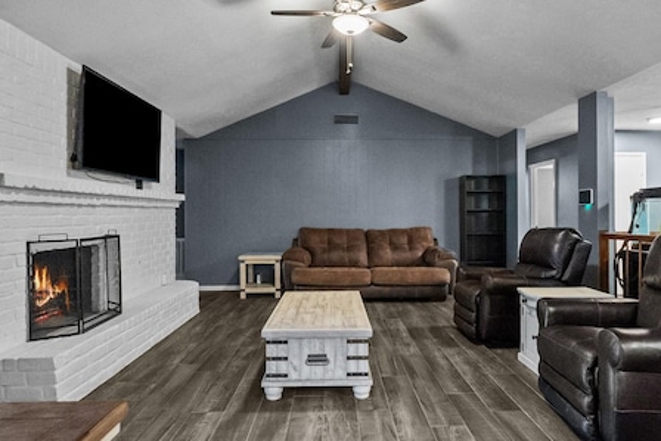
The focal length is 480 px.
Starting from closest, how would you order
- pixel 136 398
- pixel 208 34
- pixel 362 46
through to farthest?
1. pixel 136 398
2. pixel 208 34
3. pixel 362 46

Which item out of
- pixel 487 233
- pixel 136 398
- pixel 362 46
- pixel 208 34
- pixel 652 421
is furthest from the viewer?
pixel 487 233

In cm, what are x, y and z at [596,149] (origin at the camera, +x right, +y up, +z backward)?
(261, 69, -460)

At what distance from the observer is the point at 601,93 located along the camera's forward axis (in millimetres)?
4603

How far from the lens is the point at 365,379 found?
300cm

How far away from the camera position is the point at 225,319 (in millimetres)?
5299

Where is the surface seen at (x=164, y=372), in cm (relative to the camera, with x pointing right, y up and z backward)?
(-120, -110, -352)

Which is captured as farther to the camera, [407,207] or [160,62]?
[407,207]

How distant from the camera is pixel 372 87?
283 inches

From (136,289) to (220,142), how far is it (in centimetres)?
300

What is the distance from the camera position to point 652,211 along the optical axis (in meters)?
4.16

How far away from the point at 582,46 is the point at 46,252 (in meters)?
4.39

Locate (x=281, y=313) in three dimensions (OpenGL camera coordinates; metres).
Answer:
(-0.35, -0.66, -3.42)

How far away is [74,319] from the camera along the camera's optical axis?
362cm

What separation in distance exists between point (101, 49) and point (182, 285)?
273 cm

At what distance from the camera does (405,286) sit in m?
6.08

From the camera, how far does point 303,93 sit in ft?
23.4

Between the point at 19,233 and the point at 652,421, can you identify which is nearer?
the point at 652,421

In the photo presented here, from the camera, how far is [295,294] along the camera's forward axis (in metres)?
4.20

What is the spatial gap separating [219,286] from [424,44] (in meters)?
4.44

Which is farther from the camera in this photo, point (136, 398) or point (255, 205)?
point (255, 205)

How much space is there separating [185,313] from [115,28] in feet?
9.68

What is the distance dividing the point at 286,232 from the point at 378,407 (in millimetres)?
4587
